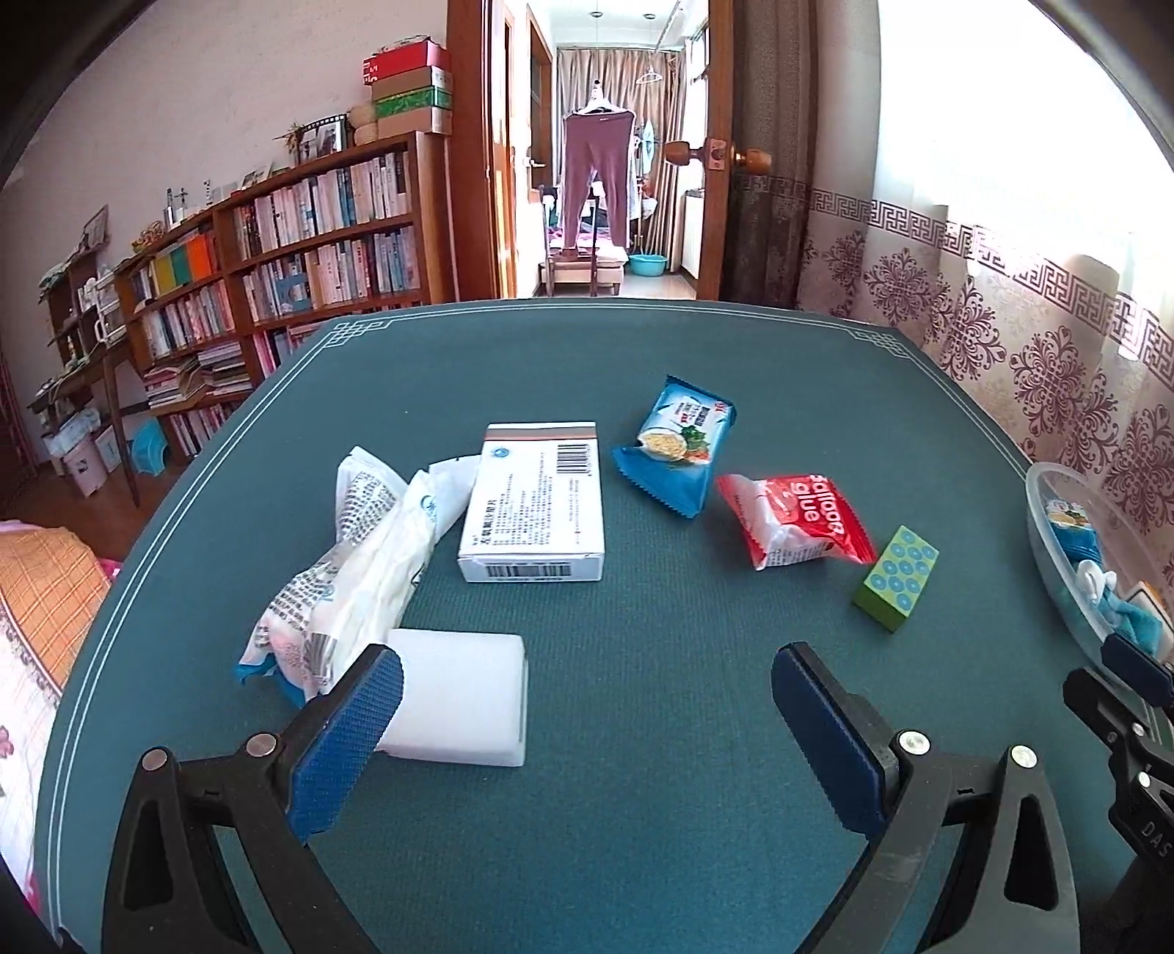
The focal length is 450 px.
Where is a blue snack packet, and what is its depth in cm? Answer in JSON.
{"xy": [670, 465], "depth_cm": 24.0}
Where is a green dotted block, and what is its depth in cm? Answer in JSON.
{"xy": [890, 591], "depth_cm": 18.0}
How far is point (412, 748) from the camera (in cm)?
12.8
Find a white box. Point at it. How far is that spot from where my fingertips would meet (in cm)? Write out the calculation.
Where the fingertips would meet: at (590, 634), depth ≈ 13.1 cm
White box: at (536, 508), depth ≈ 21.0 cm
Forward = object depth − fingertip depth = 21.0 − 13.1 = 7.9 cm
Right of the fingertips ≈ -2.5 cm
Down from the fingertips ≈ -3.9 cm
Total distance = √(forward² + right² + down²) = √(7.9² + (-2.5)² + (-3.9)²) = 9.2 cm
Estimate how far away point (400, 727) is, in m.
0.13
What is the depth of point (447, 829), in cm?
12.4
